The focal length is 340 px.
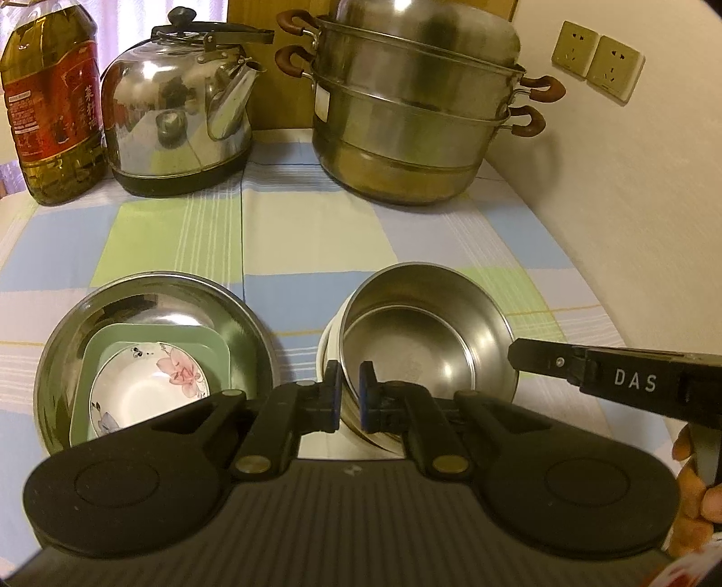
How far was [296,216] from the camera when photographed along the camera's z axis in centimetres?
40.3

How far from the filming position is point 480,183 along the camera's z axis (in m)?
0.55

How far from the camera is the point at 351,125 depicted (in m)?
0.38

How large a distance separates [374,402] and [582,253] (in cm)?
48.8

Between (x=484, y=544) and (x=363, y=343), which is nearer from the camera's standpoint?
(x=484, y=544)

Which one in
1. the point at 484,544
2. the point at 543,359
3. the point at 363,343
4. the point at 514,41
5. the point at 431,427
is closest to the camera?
the point at 484,544

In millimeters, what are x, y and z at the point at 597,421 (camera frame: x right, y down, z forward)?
(265, 147, 272)

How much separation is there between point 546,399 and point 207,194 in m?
0.47

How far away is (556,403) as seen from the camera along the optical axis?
284 millimetres

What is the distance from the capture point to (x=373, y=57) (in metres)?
0.31

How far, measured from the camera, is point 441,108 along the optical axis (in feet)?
1.09

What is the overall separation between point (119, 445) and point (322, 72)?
42.3 centimetres

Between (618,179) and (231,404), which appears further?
(618,179)

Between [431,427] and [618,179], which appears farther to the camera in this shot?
[618,179]

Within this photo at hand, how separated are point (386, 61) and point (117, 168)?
373 millimetres

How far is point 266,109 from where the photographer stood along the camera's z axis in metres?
0.52

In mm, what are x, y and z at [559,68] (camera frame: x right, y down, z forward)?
(344, -364, 395)

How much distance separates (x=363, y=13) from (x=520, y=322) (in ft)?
1.27

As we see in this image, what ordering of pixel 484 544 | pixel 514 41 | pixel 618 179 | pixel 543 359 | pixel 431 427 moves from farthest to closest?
pixel 618 179
pixel 514 41
pixel 543 359
pixel 431 427
pixel 484 544

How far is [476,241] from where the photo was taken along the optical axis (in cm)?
42.9

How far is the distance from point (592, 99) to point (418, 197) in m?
0.33

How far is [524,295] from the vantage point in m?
0.38

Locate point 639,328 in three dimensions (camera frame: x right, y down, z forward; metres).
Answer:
(0.394, 0.059, 0.337)
